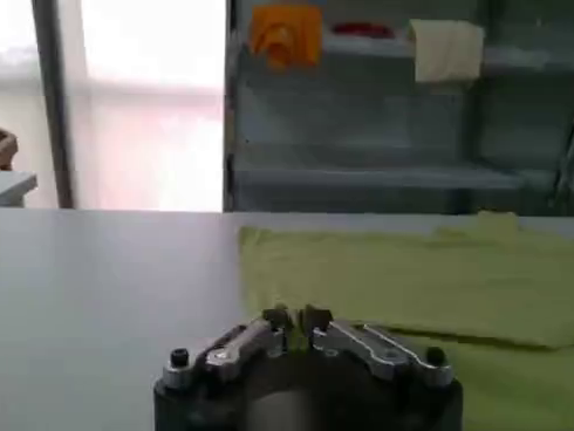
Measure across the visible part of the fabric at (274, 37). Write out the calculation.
Physical size ≈ 18.3 cm
Edge pixels: (250, 37), (321, 37)
Size in pixels = 321 − 250 = 71 px
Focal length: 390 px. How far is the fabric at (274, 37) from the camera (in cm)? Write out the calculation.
Depth = focal length × physical size ÷ size in pixels = 390 × 18.3 ÷ 71 = 100.5 cm
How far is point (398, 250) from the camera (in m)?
0.464
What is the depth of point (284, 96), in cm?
137.2
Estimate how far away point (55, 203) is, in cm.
165.7
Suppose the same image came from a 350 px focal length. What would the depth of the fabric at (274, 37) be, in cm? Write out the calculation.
Depth = focal length × physical size ÷ size in pixels = 350 × 18.3 ÷ 71 = 90.2 cm
